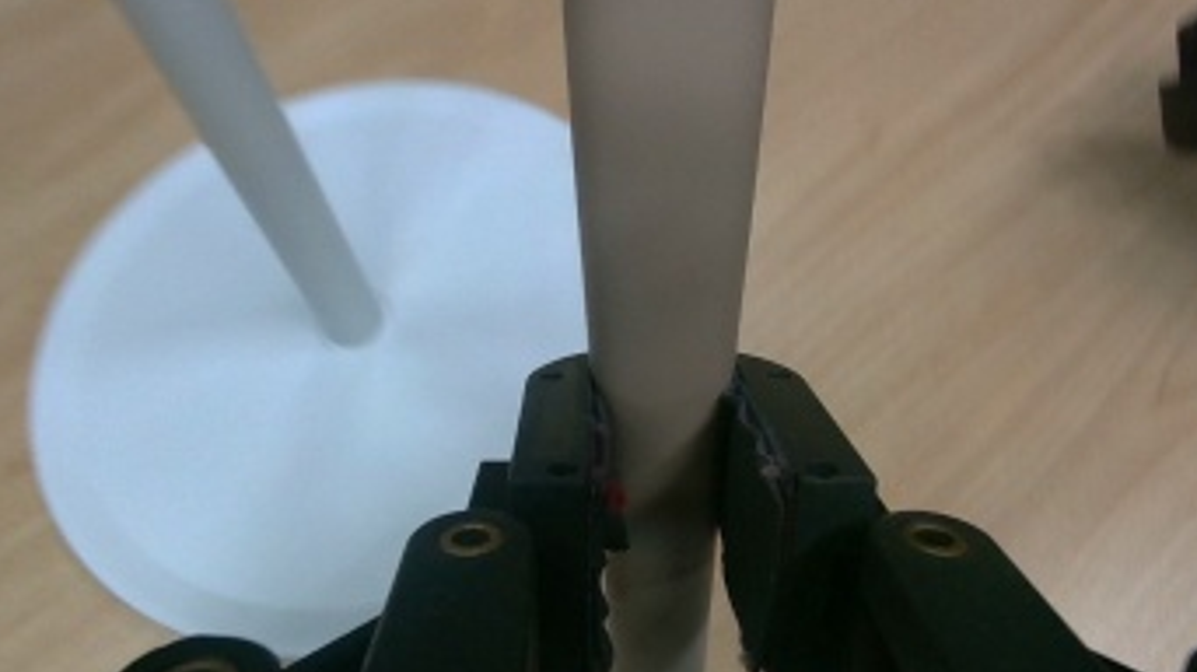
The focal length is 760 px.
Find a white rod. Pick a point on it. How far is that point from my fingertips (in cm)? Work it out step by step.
Where the fingertips would meet: at (657, 439), depth ≈ 11.2 cm
White rod: at (176, 12), depth ≈ 13.9 cm
Forward = object depth - fingertip depth = 13.9 - 11.2 = 2.7 cm
Right of the fingertips ≈ -8.6 cm
Down from the fingertips ≈ -7.8 cm
Total distance = sqrt(forward^2 + right^2 + down^2) = sqrt(2.7^2 + (-8.6)^2 + (-7.8)^2) = 11.9 cm
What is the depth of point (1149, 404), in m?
0.23
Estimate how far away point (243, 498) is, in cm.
22.4
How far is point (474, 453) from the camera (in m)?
0.23
